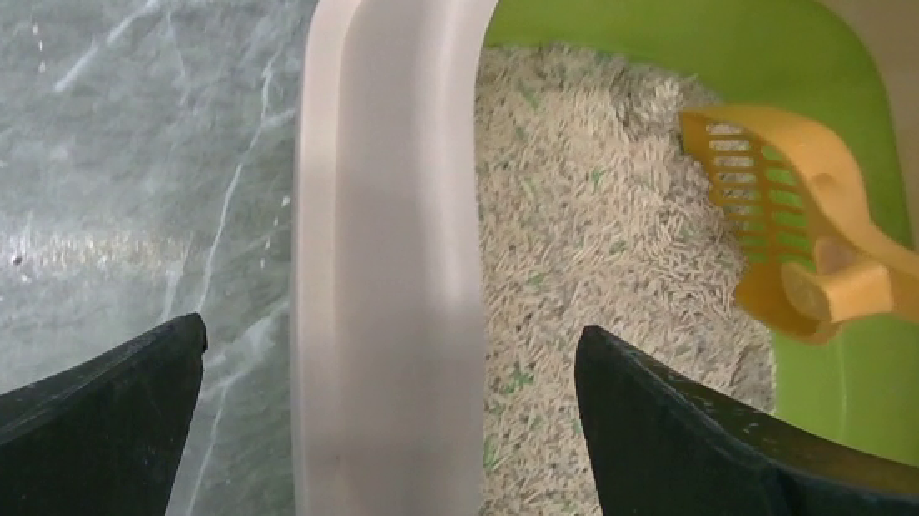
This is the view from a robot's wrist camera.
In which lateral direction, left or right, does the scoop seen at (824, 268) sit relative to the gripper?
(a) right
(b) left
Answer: (a)
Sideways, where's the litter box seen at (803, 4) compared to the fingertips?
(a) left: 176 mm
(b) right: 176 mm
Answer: (b)
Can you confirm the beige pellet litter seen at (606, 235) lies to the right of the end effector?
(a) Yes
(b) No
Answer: (a)
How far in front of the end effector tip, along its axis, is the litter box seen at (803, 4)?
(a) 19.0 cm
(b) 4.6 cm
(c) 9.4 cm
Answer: (a)
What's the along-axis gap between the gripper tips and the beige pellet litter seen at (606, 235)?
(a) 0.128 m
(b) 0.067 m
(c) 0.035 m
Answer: (a)
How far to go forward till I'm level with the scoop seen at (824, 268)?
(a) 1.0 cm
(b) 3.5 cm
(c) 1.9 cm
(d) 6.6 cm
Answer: (d)
